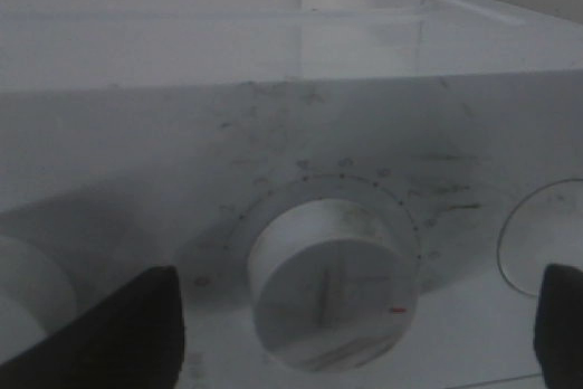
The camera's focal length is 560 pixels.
Test item: indicate whether the round push button is located left or right of the gripper.
Answer:
right
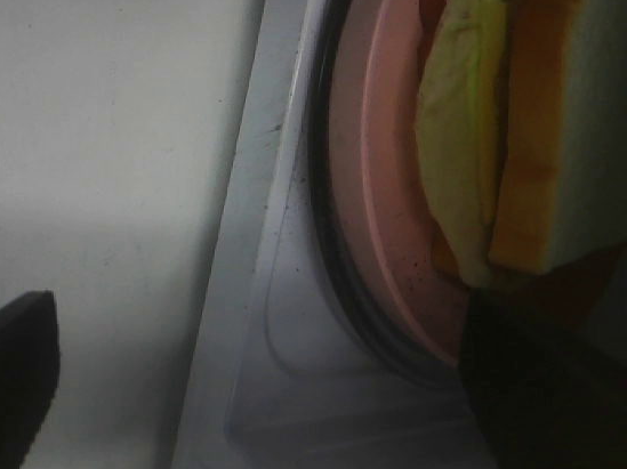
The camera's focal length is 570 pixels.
Test item: indicate whether the sandwich at (536, 103) is located left or right of the gripper.
Answer:
right
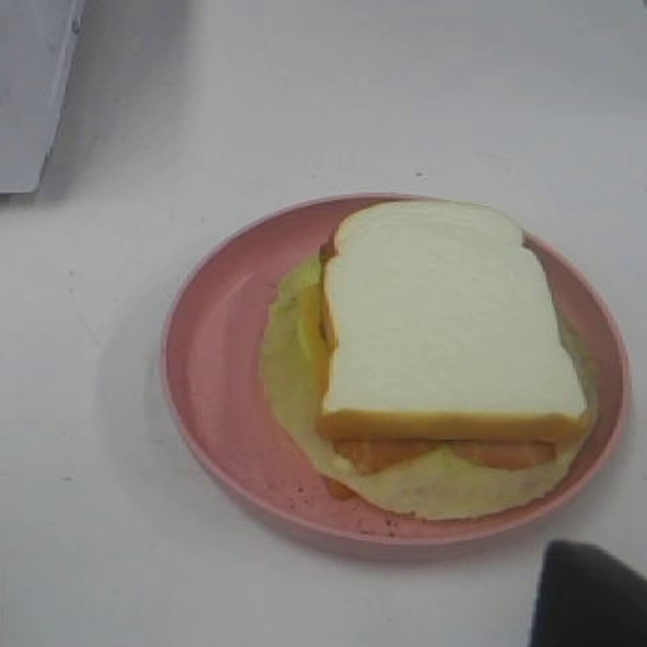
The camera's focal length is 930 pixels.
Test item: indicate whether the sandwich at (451, 331) is located left or right of the gripper.
Answer:
right
